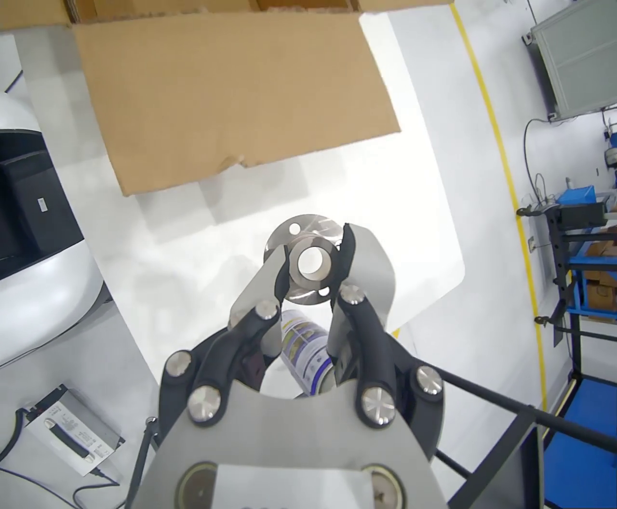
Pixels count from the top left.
Operator: What distance separates the labelled can seen at (304, 353) from the camera?
Robot: 9.5 inches.
Operator: Camera-to-point (434, 99) range?
Robot: 54.8 inches.
Operator: If you stretched a string from the labelled can seen at (304, 353) straight to point (507, 70), how long would it be?
Robot: 116.8 inches.
Operator: How much further from the camera does point (486, 434) appear to be than point (317, 307)?
Robot: 48.5 inches.
Operator: Would point (193, 104) be more than 10 inches from the camera in this shot?
Robot: No.
Operator: For this image, is the camera closer to point (94, 411) or not, when compared with point (507, 70)?
Robot: Yes.
Operator: What's the range from the camera to point (424, 341)?
Robot: 52.3 inches.
